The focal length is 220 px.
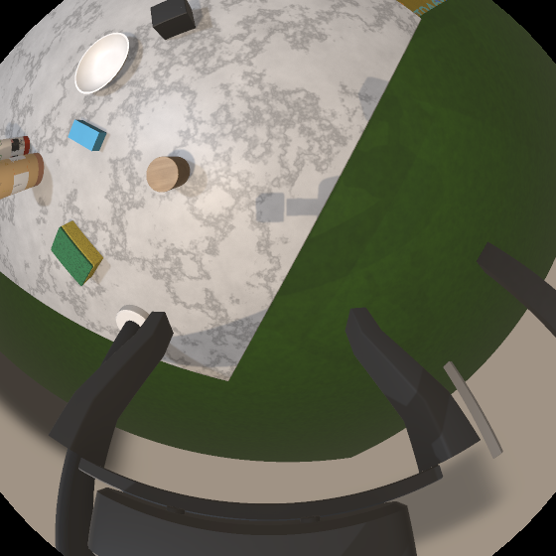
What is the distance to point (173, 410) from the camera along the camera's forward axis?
6.427ft

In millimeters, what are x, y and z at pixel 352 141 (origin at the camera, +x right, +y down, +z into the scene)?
(104, -189, 249)

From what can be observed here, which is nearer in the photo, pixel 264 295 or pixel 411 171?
pixel 264 295

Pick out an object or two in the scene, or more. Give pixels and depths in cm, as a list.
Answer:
- block [86, 135]: 18.2 cm
- sponge [75, 252]: 25.4 cm
- cylinder [167, 173]: 21.4 cm

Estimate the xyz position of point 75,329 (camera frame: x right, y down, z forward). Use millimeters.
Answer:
(-1778, 450, 1297)

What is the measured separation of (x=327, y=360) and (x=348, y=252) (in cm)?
90.2

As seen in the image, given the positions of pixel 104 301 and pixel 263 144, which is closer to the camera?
pixel 263 144

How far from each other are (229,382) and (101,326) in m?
1.486

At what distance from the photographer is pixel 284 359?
1532mm

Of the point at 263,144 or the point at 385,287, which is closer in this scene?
the point at 263,144

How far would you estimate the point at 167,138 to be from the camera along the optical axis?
0.748 ft

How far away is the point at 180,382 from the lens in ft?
5.412

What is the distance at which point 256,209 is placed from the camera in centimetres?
29.3

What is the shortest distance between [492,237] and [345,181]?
4.691 ft

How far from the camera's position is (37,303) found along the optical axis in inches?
44.69

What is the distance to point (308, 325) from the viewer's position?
1.367 m

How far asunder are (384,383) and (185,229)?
0.309 meters

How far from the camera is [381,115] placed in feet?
2.494
